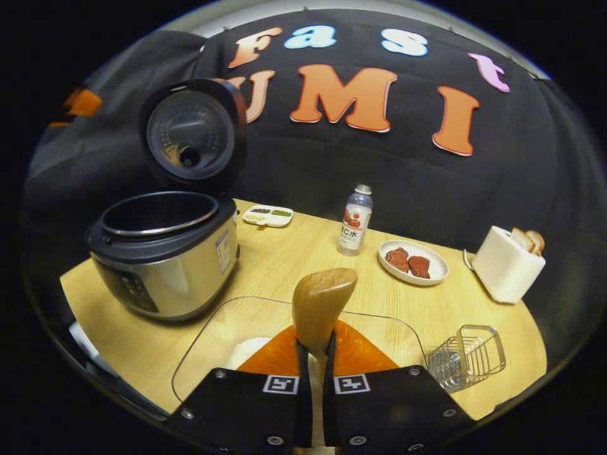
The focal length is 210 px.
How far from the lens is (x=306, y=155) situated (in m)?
0.724

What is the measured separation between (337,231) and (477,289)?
0.485 m

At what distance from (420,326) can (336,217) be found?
565mm

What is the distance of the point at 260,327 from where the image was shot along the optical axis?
26.9 cm

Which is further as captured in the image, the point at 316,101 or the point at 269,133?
the point at 269,133

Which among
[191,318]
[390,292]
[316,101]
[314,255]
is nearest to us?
[191,318]

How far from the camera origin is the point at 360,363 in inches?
3.06

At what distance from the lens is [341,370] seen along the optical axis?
2.92 inches

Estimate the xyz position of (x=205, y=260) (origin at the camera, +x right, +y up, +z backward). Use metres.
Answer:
(-0.129, -0.047, -0.241)

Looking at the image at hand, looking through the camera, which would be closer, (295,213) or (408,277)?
(408,277)

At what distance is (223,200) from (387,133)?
0.575 meters

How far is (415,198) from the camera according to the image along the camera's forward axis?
25.00 inches

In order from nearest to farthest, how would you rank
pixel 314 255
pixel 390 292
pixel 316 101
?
1. pixel 390 292
2. pixel 314 255
3. pixel 316 101

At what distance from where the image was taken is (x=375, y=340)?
255 millimetres

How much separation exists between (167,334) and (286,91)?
2.962 feet

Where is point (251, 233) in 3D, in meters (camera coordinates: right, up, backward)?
(-0.152, -0.020, -0.586)

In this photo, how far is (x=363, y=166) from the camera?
66.2cm

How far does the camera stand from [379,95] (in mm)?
524

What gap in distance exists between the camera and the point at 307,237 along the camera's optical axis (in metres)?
0.599

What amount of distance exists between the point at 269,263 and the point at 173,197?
0.268 m

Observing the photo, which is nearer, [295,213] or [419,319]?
[419,319]

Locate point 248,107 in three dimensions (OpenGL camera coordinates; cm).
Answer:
(-25.0, 59.7, -72.2)

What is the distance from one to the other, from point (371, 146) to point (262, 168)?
1.480ft
